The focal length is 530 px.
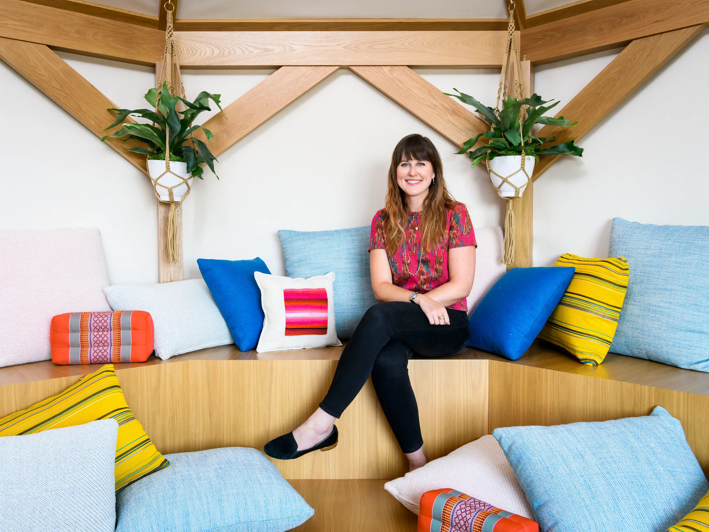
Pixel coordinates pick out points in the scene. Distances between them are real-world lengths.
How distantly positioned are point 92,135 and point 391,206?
158 cm

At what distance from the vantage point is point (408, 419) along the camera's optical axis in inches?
79.1

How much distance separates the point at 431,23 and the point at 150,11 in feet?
4.86

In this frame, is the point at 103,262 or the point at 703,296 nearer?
the point at 703,296

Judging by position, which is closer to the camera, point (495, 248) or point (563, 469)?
point (563, 469)

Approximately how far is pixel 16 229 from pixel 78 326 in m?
0.66

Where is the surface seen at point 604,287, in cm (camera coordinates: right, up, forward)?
(103, -9, 218)

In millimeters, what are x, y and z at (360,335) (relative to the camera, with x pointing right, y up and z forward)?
(22, -262, 1983)

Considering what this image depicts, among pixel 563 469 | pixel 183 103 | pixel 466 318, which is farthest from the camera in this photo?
pixel 183 103

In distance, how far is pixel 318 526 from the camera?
1.80 meters

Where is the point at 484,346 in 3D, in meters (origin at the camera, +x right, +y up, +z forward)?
(0.57, -0.36, 2.34)

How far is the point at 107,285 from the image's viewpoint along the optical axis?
250 cm

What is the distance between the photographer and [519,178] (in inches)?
104

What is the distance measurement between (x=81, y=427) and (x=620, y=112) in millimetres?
2663

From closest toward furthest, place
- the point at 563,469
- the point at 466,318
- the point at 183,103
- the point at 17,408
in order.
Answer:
1. the point at 563,469
2. the point at 17,408
3. the point at 466,318
4. the point at 183,103

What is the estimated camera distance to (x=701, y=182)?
7.80 feet

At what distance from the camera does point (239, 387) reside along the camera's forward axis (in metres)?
2.18

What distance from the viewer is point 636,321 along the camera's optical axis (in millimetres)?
2212

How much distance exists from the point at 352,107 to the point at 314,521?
84.1 inches

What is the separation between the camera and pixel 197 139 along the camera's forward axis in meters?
2.69

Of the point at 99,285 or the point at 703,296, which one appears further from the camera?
the point at 99,285

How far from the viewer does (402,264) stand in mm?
2390

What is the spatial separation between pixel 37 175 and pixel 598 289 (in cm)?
261
